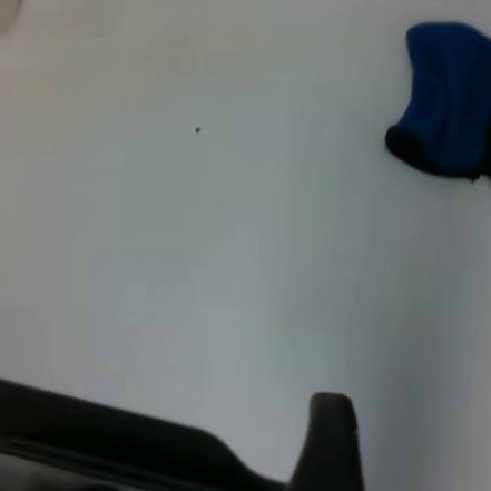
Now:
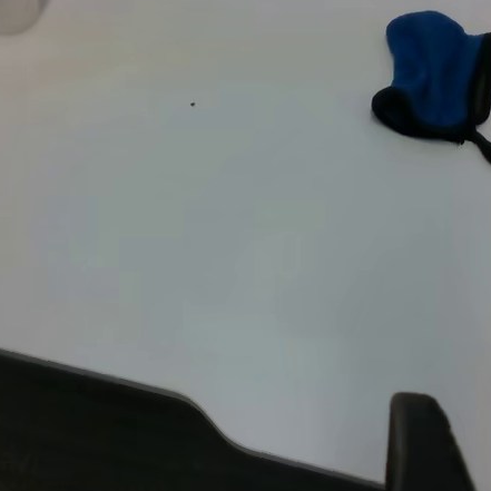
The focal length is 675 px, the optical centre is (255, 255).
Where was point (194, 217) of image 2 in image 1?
[206, 270]
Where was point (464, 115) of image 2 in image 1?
[482, 153]
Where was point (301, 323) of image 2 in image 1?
[309, 378]
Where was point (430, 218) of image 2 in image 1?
[436, 268]
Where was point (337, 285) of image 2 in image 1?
[344, 340]
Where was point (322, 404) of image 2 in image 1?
hidden
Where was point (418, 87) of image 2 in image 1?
[435, 122]
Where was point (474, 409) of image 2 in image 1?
[459, 457]
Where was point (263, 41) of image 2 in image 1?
[269, 47]
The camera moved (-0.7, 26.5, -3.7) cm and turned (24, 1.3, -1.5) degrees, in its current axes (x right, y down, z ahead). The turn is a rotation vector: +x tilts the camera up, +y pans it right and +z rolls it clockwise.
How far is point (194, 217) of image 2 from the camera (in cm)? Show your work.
Same point in image 1: (206, 270)
Lens distortion: small
Corrected for the turn = (206, 270) rotated by (-24, -1.3, 1.5) degrees = (180, 572)
Shift in y = 572 - 217 = 355 px
Pixels from centre = 572 - 255 = 317 px
Depth = (focal length × move down - pixels from centre × move ahead) / shift = (675 × 26.5 - 317 × (-3.7)) / 355 = (17887.5 - (-1172.9)) / 355 = 19060.4 / 355 = 53.7 cm
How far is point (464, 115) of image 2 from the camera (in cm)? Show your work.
Same point in image 1: (482, 153)
Lens distortion: small
Corrected for the turn = (482, 153) rotated by (-24, -1.3, 1.5) degrees = (470, 447)
Shift in y = 447 - 115 = 332 px
Pixels from centre = 447 - 255 = 192 px
Depth = (focal length × move down - pixels from centre × move ahead) / shift = (675 × 26.5 - 192 × (-3.7)) / 332 = (17887.5 - (-710.4)) / 332 = 18597.9 / 332 = 56.0 cm
